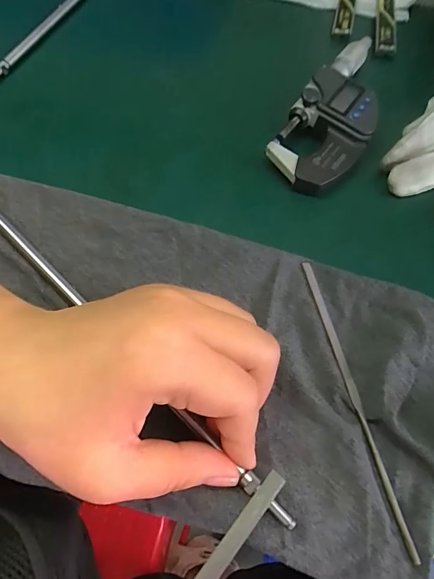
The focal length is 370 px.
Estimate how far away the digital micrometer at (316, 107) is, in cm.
25.6
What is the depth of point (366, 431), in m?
0.176
